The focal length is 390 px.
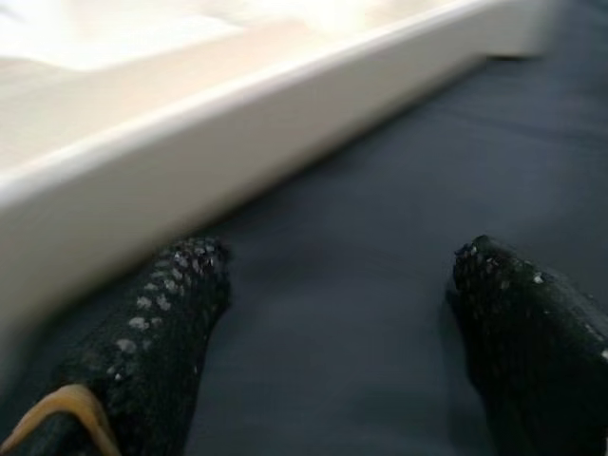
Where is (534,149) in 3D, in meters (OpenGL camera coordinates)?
(0.095, 0.031, -0.160)

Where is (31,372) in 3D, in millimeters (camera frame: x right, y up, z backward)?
(-65, -35, -89)

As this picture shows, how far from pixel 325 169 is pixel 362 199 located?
0.069ft

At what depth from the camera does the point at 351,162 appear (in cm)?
15.0

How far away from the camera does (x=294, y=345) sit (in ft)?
0.306

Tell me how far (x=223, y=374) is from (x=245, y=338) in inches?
0.50

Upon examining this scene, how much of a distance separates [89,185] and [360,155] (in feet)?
0.325

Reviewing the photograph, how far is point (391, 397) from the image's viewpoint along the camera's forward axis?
0.085 metres

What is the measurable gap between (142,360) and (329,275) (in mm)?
60

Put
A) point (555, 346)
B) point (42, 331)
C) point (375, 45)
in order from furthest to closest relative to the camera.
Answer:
point (375, 45) > point (42, 331) > point (555, 346)

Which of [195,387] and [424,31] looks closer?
[195,387]

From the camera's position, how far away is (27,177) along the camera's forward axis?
75 millimetres

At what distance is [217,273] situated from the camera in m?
0.089

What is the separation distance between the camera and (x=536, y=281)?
0.230 feet

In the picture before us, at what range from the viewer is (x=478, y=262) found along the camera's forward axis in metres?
0.087

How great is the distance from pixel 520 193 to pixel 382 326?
0.079 metres

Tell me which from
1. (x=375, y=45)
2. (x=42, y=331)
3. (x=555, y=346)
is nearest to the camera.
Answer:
(x=555, y=346)

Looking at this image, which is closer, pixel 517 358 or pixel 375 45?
pixel 517 358

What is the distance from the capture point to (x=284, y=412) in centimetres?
8.1

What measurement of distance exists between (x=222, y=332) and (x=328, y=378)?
1.12 inches

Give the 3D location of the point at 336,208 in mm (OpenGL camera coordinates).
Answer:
(10, 5, -131)

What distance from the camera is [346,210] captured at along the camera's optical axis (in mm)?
130

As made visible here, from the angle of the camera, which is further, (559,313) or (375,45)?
(375,45)
